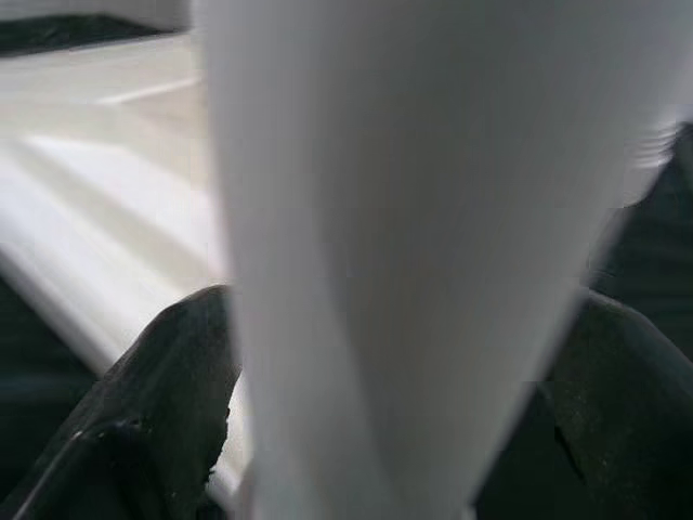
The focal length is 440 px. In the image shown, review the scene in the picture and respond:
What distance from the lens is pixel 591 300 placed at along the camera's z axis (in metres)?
0.081

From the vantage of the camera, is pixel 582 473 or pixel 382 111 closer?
pixel 382 111

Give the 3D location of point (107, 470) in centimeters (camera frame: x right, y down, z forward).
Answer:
(-3.0, 2.7, 5.5)

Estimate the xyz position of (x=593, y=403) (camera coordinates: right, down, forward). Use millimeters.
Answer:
(40, 24, 70)

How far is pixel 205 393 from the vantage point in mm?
72

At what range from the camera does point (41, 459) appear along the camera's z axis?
0.067 m

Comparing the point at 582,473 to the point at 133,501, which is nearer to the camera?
the point at 133,501

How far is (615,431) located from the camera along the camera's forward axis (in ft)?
0.222

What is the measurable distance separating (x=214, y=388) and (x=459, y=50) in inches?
2.54

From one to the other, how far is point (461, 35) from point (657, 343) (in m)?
0.057

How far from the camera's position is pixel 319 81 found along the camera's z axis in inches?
2.82

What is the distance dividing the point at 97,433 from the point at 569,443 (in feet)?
0.259

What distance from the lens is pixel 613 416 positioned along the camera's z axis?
6.8cm

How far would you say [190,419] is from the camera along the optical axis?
68 mm

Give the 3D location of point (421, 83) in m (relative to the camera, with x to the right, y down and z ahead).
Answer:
(0.010, -0.021, 0.054)

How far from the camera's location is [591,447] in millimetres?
75

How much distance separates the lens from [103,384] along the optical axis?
0.276 ft

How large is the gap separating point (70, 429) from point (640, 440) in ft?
0.271

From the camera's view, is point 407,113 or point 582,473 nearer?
point 407,113

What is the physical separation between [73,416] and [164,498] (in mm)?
30

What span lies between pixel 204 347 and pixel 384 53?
5.1 cm
